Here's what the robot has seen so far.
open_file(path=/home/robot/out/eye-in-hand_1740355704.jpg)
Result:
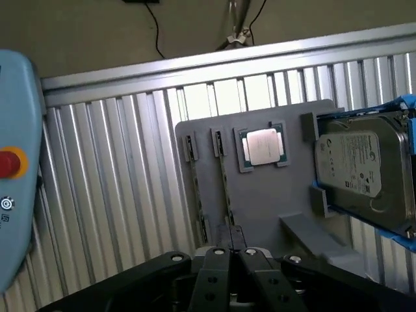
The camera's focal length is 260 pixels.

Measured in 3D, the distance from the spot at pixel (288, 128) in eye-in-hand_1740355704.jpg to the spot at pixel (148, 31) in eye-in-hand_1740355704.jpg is one hundred two centimetres.
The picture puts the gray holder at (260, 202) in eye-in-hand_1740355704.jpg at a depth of thirty-four centimetres.
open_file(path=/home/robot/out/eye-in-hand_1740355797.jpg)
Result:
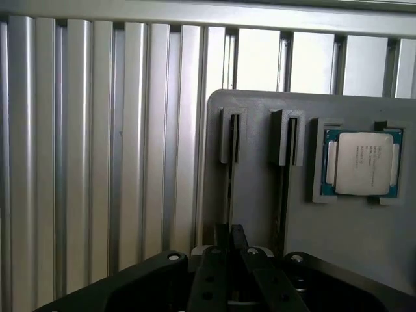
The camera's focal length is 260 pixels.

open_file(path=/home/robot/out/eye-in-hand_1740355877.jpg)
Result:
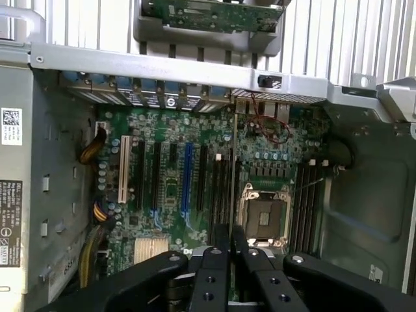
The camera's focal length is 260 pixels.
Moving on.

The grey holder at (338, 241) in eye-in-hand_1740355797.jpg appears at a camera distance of nineteen centimetres.
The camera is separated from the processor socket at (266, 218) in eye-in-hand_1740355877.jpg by thirty-six centimetres.
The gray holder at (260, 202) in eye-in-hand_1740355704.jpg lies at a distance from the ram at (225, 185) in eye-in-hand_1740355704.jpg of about five centimetres.
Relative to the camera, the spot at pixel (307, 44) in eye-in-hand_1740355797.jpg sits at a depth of eighteen centimetres.
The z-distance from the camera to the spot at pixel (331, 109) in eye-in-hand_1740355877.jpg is twenty-eight centimetres.
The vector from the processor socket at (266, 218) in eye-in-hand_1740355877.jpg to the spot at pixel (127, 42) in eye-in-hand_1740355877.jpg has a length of thirty-one centimetres.
